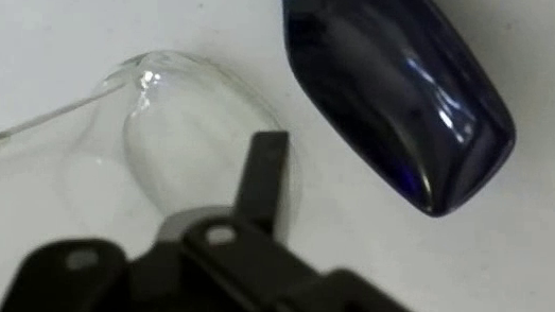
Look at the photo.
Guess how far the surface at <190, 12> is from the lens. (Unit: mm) 273
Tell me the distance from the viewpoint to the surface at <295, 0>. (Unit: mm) 232
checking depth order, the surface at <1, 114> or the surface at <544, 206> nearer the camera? surface at <544, 206>
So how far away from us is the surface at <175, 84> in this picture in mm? 275
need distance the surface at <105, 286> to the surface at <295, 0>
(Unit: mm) 143
